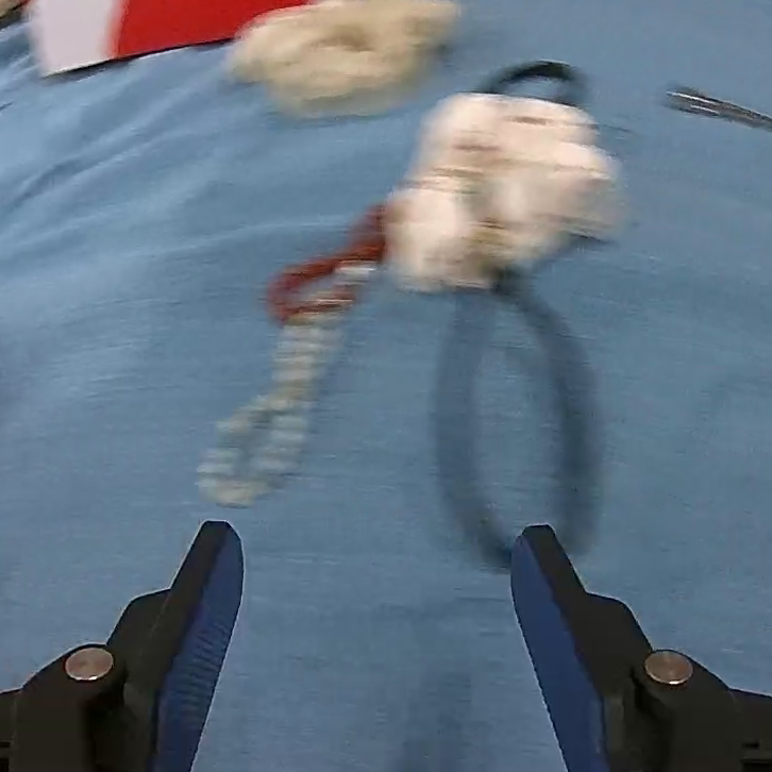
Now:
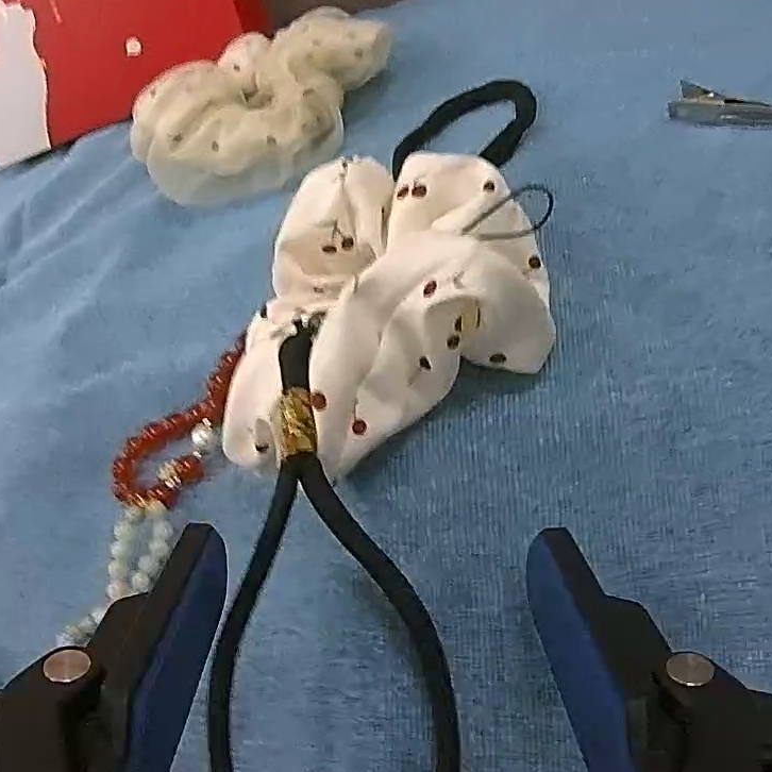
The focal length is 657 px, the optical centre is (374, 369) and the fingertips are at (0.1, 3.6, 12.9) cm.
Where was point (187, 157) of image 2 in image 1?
[292, 80]
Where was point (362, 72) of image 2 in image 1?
[446, 37]
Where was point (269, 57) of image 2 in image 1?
[372, 13]
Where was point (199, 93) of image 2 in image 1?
[313, 30]
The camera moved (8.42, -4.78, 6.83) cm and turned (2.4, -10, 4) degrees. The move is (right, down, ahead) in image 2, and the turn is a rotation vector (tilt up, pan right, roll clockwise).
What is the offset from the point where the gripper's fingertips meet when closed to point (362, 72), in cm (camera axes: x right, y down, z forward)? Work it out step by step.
Same point in image 1: (446, 37)
Lens distortion: significant, but it mostly cancels in the depth
Corrected for the turn = (446, 37) rotated by (-2.4, 10, -4) degrees = (540, 53)
Disparity in x = 540 - 362 = 178 px
Pixels from centre = 540 - 374 = 166 px
Depth = (focal length * move right - pixels from centre * move ahead) / disparity = (657 * 8.42 - 166 * 6.83) / 178 = (5531.94 - 1133.78) / 178 = 4398.16 / 178 = 24.7 cm
Right of the camera ~ -0.5 cm
Down from the camera ~ -12.1 cm
Offset = (right, down, depth) - fingertips = (-0.5, -12.1, 24.7) - (0.1, 3.6, 12.9) = (-0.6, -15.7, 11.8) cm
Would closing now pinch that exact spot? no
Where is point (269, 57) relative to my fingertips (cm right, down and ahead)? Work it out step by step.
Same point in image 1: (372, 13)
Lens distortion: significant, but it mostly cancels in the depth
Corrected for the turn = (372, 13) rotated by (-2.4, 10, -4) degrees = (463, 41)
Disparity in x = 463 - 269 = 194 px
Pixels from centre = 463 - 374 = 89 px
Depth = (focal length * move right - pixels from centre * move ahead) / disparity = (657 * 8.42 - 89 * 6.83) / 194 = (5531.94 - 607.87) / 194 = 4924.07 / 194 = 25.4 cm
Right of the camera ~ -4.5 cm
Down from the camera ~ -13.3 cm
Offset = (right, down, depth) - fingertips = (-4.5, -13.3, 25.4) - (0.1, 3.6, 12.9) = (-4.6, -16.9, 12.5) cm
Would closing now pinch that exact spot? no
